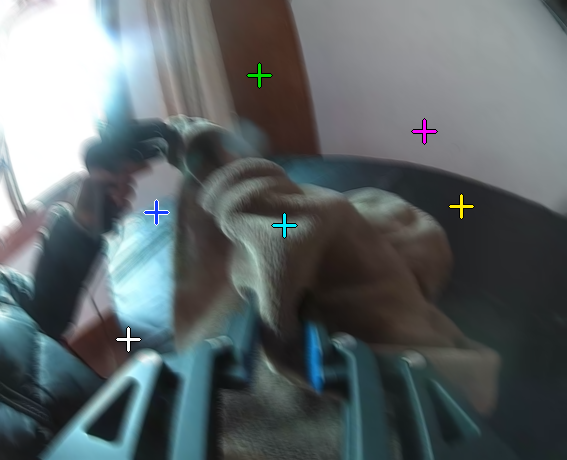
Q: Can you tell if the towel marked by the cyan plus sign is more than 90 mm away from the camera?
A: yes
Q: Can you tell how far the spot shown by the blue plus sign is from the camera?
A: 695 mm
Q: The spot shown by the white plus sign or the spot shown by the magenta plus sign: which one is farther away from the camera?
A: the spot shown by the magenta plus sign
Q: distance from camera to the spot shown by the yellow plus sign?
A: 370 mm
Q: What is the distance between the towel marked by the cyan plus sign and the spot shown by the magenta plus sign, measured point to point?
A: 1592 mm
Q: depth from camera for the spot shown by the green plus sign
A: 1351 mm
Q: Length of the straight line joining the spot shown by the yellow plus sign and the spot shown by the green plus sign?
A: 1505 mm
